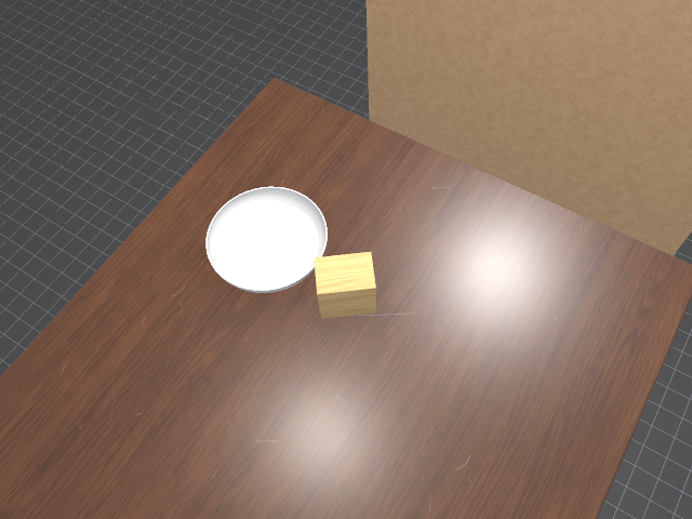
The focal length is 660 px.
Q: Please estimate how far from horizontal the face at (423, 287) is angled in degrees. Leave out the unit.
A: 0
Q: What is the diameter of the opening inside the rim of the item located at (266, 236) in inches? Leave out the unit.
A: 5.7
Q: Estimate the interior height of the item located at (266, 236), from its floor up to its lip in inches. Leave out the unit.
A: 0.8
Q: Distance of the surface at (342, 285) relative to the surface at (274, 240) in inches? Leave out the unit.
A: 5.6
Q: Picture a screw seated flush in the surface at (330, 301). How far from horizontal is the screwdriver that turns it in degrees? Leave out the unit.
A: 0
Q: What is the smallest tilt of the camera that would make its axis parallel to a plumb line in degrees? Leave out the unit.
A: 30
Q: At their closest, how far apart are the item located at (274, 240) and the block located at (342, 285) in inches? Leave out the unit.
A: 0.3
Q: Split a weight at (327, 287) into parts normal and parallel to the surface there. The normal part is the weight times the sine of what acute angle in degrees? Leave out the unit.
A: 89
